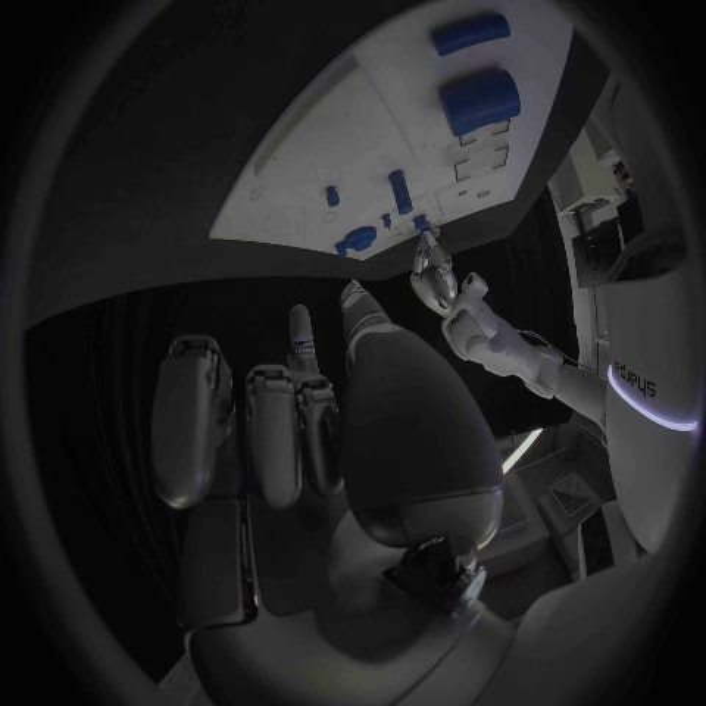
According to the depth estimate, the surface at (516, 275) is 39.9 inches from the camera.
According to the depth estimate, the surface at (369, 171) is 6.5 inches from the camera.
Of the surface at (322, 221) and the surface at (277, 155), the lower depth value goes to the surface at (277, 155).
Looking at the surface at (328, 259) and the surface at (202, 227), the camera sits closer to the surface at (202, 227).
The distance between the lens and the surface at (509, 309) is 42.0 inches.
